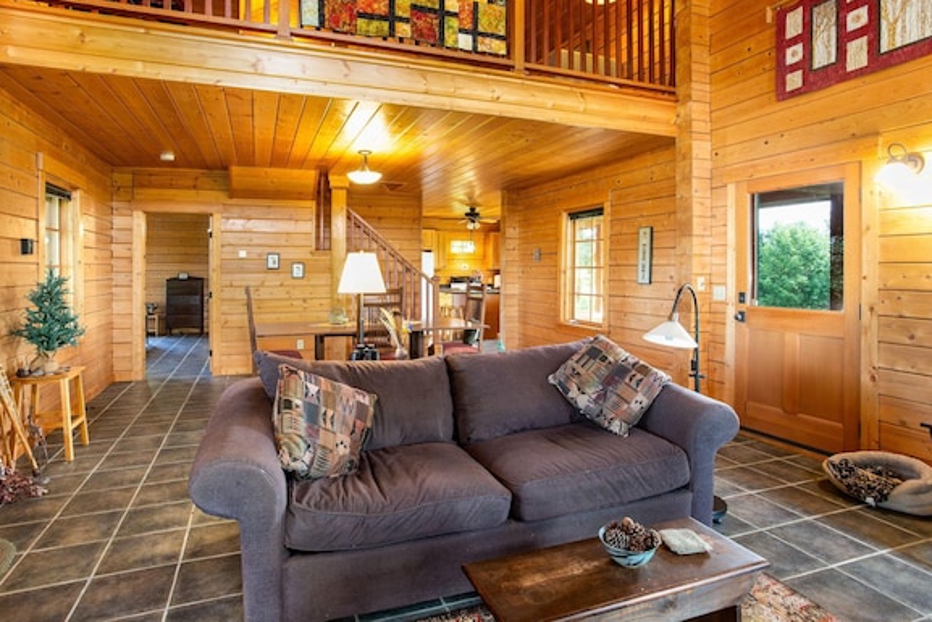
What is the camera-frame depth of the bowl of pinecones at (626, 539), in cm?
148.8
